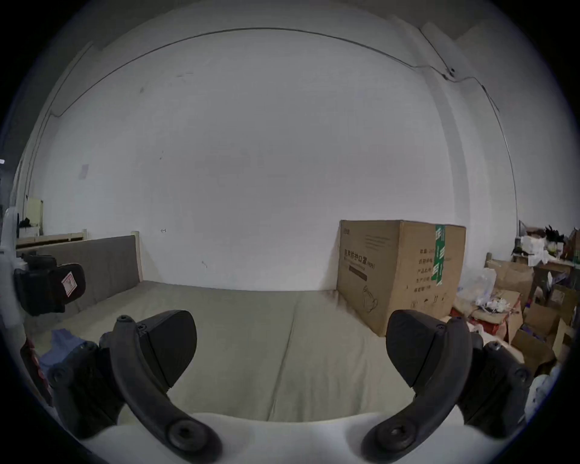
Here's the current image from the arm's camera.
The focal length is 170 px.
What's the 3D distance pixel (283, 95) to pixel (266, 345)? In inches, please. Just the number. -> 61.1
I want the one farther from the camera, pixel (283, 95) or pixel (266, 345). -> pixel (283, 95)
Is pixel (309, 271) farther from the camera than pixel (303, 332), or is it the other way around? -> pixel (309, 271)
How far would I have to move to get from pixel (303, 332) to pixel (151, 181) in a straight line? In inches, please. Just the number. -> 55.3
